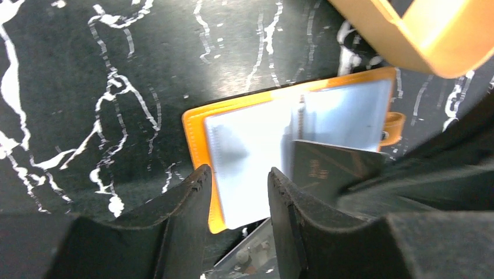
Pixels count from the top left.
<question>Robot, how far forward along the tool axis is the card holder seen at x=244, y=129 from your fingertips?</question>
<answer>Roughly 2.9 centimeters.</answer>
